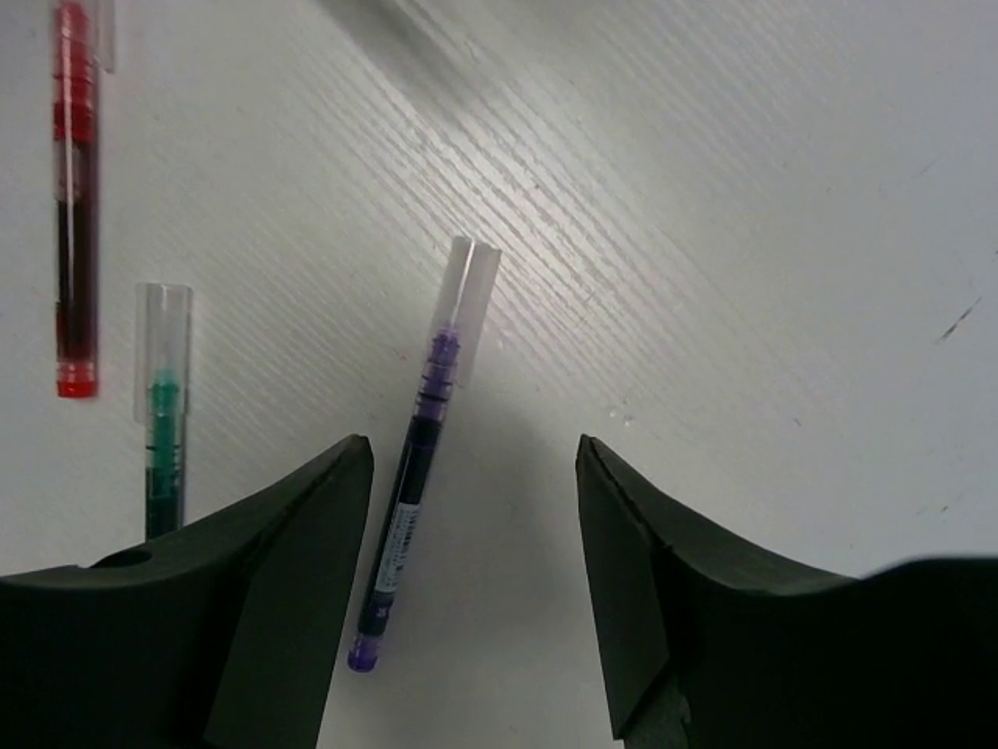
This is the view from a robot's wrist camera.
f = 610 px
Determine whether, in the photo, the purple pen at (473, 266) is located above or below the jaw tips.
Above.

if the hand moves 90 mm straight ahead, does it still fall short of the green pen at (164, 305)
No.

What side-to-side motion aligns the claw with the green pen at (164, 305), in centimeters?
9.6 cm to the left.

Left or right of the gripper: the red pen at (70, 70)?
Left.

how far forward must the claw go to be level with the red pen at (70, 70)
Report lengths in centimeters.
Roughly 9.8 cm.

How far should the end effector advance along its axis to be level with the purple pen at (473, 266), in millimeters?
Roughly 66 mm.

